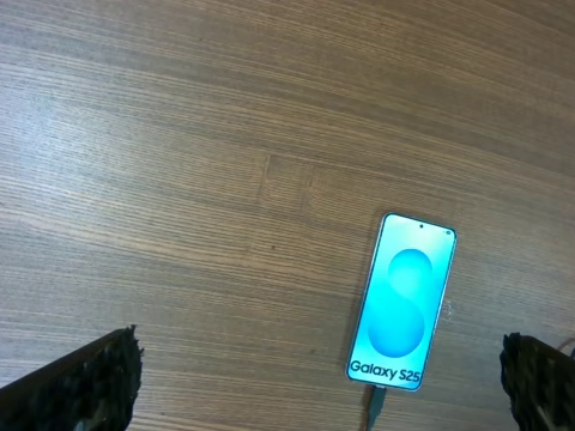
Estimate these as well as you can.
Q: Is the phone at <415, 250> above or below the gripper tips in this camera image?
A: The phone at <415, 250> appears above the gripper tips in the camera image.
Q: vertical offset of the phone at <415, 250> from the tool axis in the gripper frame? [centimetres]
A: The gripper should go 10.2 cm down.
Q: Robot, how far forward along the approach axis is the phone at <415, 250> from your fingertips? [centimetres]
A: The phone at <415, 250> is 21.8 cm ahead.
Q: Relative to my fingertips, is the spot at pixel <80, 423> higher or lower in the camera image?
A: In the camera image, the spot at pixel <80, 423> appears lower than the fingertips.
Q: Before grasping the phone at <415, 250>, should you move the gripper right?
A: yes
